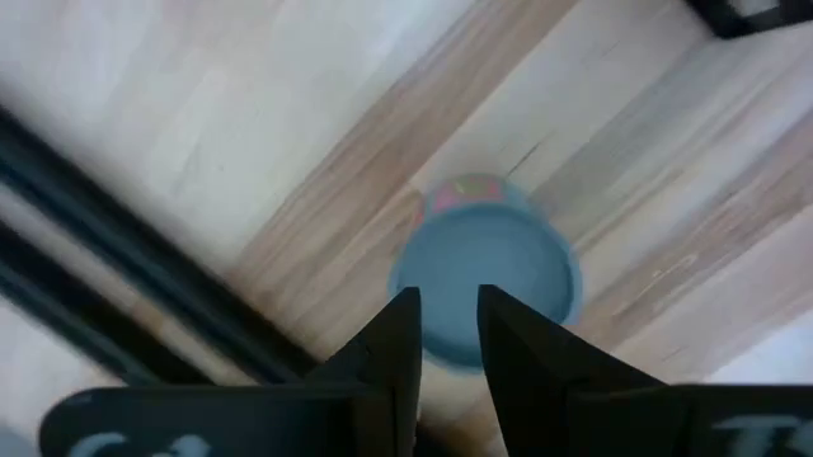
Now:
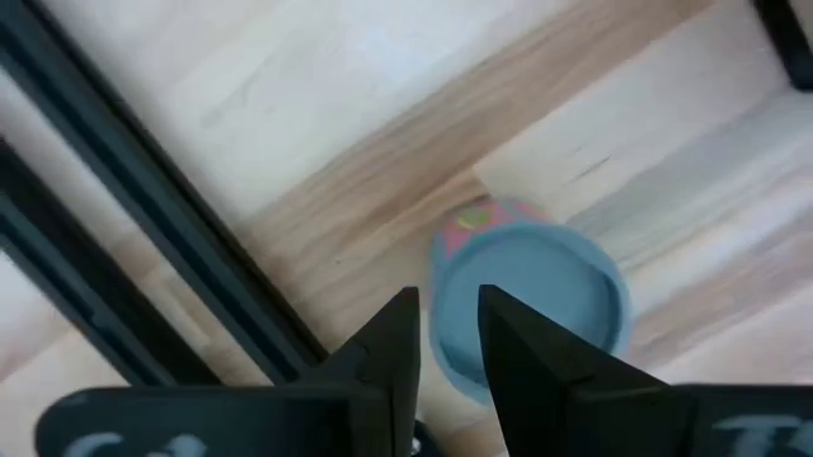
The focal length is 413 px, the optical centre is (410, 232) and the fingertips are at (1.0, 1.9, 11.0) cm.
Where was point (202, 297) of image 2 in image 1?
[206, 340]
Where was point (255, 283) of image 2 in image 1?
[249, 321]
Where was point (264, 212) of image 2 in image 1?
[244, 254]
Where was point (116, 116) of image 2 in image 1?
[88, 195]
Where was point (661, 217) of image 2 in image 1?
[608, 187]
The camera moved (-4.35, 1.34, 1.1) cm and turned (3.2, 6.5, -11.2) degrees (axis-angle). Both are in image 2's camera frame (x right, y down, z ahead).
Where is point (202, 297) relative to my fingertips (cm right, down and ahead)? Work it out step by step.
In image 1: (206, 340)
Lens distortion: small
With the camera's turn undone = (206, 340) rotated by (-3.2, -6.5, 11.2) degrees = (119, 323)
Parallax in x = 119 − 202 = -83 px
Pixels from centre = 119 − 410 = -291 px
Depth = (focal length × move right − pixels from centre × move ahead) / parallax = (413 × (-4.35) − (-291) × 1.1) / (-83) = (-1796.55 − (-320.1)) / (-83) = -1476.45 / (-83) = 17.8 cm
Right of the camera = (x − centre x) × depth / focal length = (202 − 410) × 17.8 / 413 = -9.0 cm
Down from the camera = (y − centre y) × depth / focal length = (297 − 232) × 17.8 / 413 = 2.8 cm
From the fingertips = (right, down, depth) − fingertips = (-9.0, 2.8, 17.8) − (1.0, 1.9, 11.0) = (-10.0, 0.9, 6.8) cm
Would closing now pinch that exact spot? no
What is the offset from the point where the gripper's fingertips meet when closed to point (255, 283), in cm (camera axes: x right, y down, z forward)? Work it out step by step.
In image 1: (249, 321)
Lens distortion: small
With the camera's turn undone = (249, 321) rotated by (-3.2, -6.5, 11.2) degrees = (172, 311)
Parallax in x = 172 − 255 = -83 px
Pixels from centre = 172 − 410 = -238 px
Depth = (focal length × move right − pixels from centre × move ahead) / parallax = (413 × (-4.35) − (-238) × 1.1) / (-83) = (-1796.55 − (-261.8)) / (-83) = -1534.75 / (-83) = 18.5 cm
Right of the camera = (x − centre x) × depth / focal length = (255 − 410) × 18.5 / 413 = -6.9 cm
Down from the camera = (y − centre y) × depth / focal length = (283 − 232) × 18.5 / 413 = 2.3 cm
From the fingertips = (right, down, depth) − fingertips = (-6.9, 2.3, 18.5) − (1.0, 1.9, 11.0) = (-7.9, 0.4, 7.5) cm
Would closing now pinch that exact spot? no
